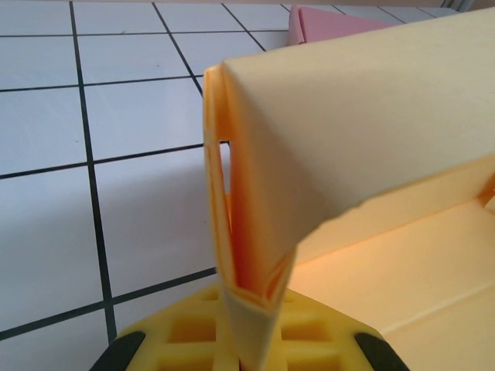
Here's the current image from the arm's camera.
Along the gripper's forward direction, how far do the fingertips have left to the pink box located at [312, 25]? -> In the pointing direction, the distance still to close between the jaws and the pink box located at [312, 25] is 29.6 centimetres.
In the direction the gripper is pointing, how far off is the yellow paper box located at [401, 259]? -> The forward distance from the fingertips along the gripper's axis to the yellow paper box located at [401, 259] is 5.3 centimetres.
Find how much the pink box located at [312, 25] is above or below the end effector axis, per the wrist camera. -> The gripper's vertical error to the pink box located at [312, 25], expressed in its own frame, is 8.3 centimetres up.
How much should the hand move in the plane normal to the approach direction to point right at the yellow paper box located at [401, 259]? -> To center the yellow paper box located at [401, 259] on the tool axis, the gripper moves 7.6 centimetres right and 2.8 centimetres down.
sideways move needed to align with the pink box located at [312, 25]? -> The lateral offset of the pink box located at [312, 25] from the gripper fingertips is 6.7 centimetres right.
